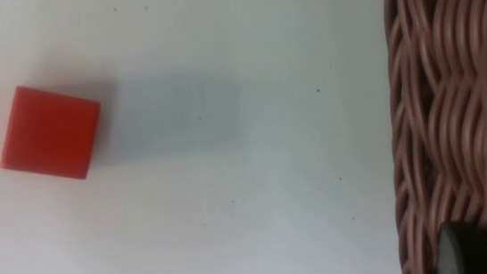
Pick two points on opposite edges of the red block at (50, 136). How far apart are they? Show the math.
True size ≈ 3.0 cm
Endpoints: (43, 173), (59, 94)
Apparent size = sqrt((59 - 43)^2 + (173 - 94)^2) = 81 px
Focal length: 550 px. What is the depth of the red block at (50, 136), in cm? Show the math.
Distance from the camera = focal length * true size / apparent size = 550 * 3.0 / 81 = 20.4 cm
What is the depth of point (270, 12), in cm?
27.5
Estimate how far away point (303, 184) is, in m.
0.281
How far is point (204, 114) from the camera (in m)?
0.258
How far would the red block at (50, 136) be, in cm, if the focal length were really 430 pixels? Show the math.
Distance from the camera = focal length * true size / apparent size = 430 * 3.0 / 81 = 15.9 cm
